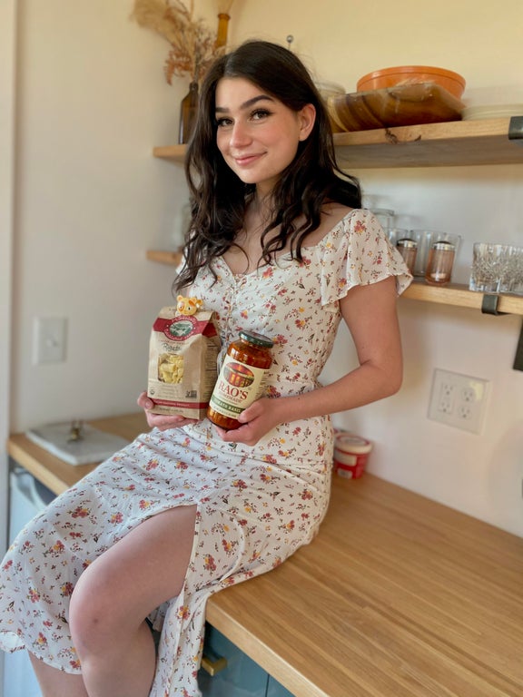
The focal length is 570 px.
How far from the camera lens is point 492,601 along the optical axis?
0.94 meters

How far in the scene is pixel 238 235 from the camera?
1190 mm

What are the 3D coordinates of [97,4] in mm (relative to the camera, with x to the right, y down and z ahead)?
(-410, -863, 1438)

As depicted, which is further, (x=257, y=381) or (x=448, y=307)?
(x=448, y=307)

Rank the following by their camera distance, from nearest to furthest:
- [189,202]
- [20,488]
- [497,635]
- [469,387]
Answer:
1. [497,635]
2. [469,387]
3. [20,488]
4. [189,202]

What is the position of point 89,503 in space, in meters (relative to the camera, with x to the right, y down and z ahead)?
(-0.29, 0.26, 0.97)

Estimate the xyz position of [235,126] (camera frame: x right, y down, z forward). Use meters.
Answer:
(-0.05, -0.40, 1.04)

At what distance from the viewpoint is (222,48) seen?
5.30 feet

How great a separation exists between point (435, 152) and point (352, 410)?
651 millimetres

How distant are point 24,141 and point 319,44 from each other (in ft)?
2.52

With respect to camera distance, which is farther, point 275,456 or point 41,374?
point 41,374

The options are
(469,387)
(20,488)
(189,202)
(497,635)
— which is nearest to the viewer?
(497,635)

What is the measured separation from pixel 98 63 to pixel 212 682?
1.42 meters

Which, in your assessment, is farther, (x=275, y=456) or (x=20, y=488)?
(x=20, y=488)

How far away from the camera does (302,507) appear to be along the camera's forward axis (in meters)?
1.01

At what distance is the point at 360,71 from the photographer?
1359 millimetres

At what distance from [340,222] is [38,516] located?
2.38 feet

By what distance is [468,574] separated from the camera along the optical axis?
1.02 metres

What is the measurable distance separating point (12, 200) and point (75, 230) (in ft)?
0.60

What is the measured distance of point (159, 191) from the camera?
1.67 m

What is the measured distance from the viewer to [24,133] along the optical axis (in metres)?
1.38

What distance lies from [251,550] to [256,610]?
0.10 m

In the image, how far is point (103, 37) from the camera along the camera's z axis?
1.46 metres
